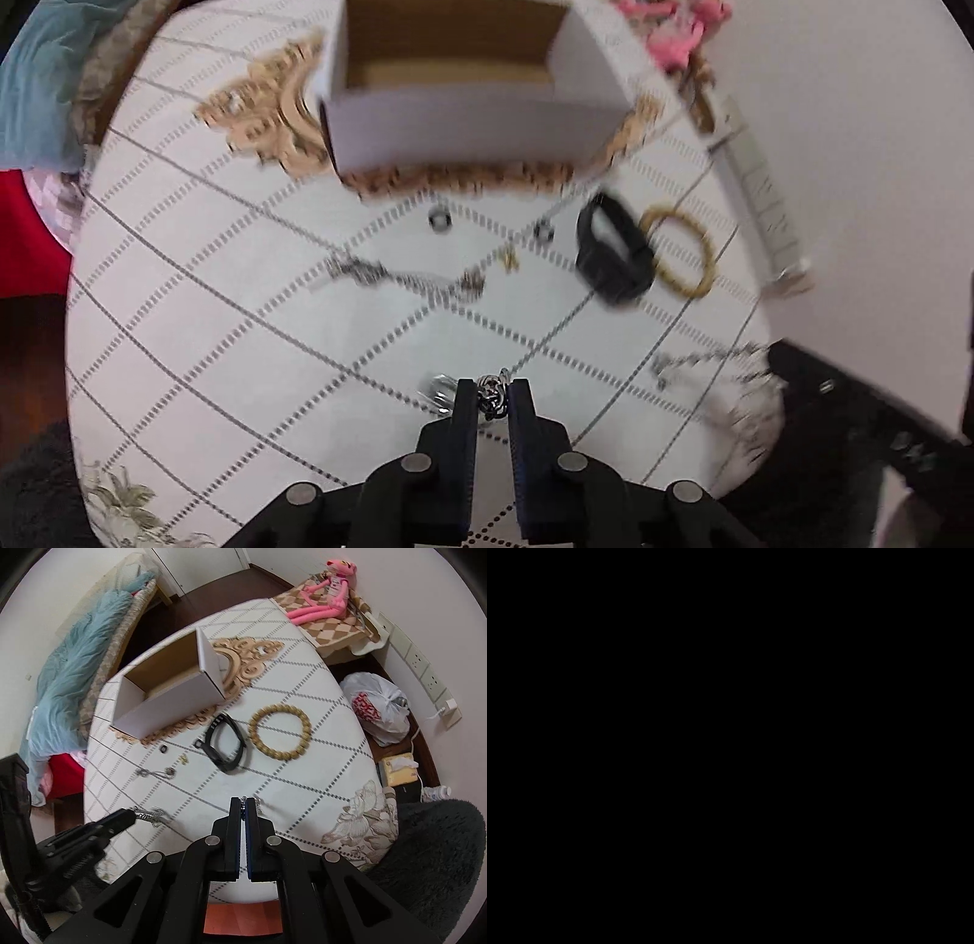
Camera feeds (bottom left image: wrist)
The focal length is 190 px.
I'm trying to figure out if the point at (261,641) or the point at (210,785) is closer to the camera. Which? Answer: Going with the point at (210,785).
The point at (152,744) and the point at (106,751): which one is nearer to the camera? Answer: Looks like the point at (152,744).
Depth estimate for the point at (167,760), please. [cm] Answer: 27.3 cm, roughly.
